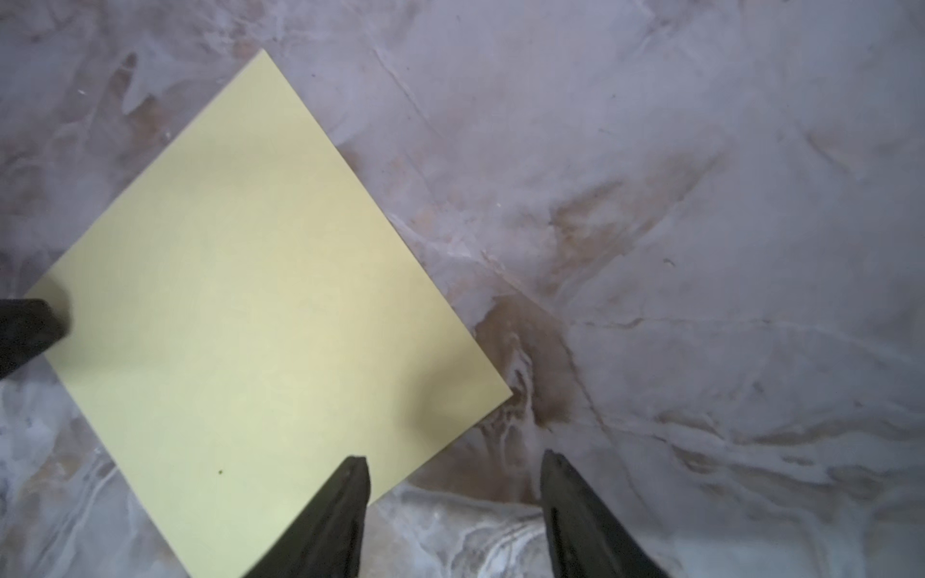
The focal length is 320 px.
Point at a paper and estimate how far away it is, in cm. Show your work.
Pixel: (250, 300)
Edges: (98, 434), (390, 224)
Apparent span = √((390 − 98)² + (434 − 224)²) = 360 px
Actual span ≈ 14.4 cm
Distance from the camera = focal length × actual span ÷ apparent span = 320 × 14.4 ÷ 360 = 12.8 cm
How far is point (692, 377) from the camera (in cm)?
10.5
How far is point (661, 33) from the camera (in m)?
0.10
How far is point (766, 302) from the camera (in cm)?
10.2
